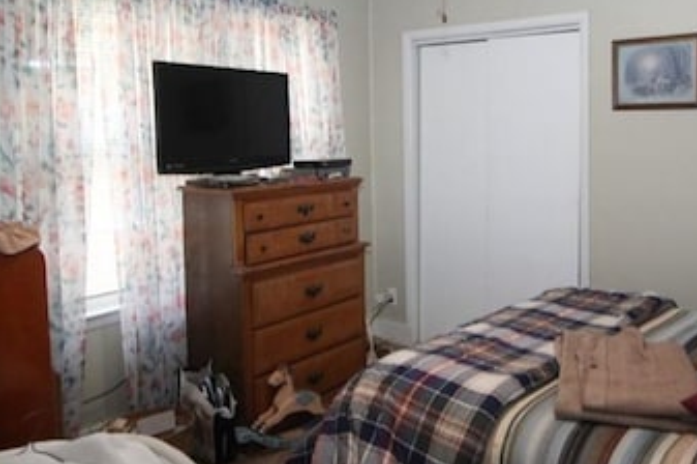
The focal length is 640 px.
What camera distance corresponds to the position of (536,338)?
218 cm

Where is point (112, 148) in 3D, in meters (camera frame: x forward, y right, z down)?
(3.18, -1.06, -0.40)

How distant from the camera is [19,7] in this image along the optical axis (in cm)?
285

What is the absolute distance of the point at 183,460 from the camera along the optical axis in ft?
5.09

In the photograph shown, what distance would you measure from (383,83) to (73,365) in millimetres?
2423

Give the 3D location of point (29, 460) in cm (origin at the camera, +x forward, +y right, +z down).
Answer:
(137, -57, 42)

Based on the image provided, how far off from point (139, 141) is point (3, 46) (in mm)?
657

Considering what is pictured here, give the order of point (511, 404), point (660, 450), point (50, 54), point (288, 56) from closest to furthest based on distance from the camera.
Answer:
point (660, 450), point (511, 404), point (50, 54), point (288, 56)

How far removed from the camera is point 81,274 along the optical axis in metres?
3.09

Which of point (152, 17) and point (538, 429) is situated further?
point (152, 17)

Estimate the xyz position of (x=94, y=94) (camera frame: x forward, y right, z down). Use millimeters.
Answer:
(3110, -1129, -640)

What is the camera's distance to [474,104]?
154 inches

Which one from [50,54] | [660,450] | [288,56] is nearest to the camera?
[660,450]

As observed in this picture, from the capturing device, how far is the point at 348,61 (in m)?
4.20

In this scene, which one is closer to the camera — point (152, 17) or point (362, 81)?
point (152, 17)

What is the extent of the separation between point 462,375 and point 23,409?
1.42 m

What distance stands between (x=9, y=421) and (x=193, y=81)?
5.18 ft

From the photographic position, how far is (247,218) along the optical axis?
308 centimetres

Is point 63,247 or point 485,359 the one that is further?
point 63,247

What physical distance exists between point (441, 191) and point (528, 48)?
3.60 feet

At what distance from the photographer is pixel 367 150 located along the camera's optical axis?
442 cm

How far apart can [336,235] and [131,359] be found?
43.7 inches

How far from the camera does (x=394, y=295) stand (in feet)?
14.8
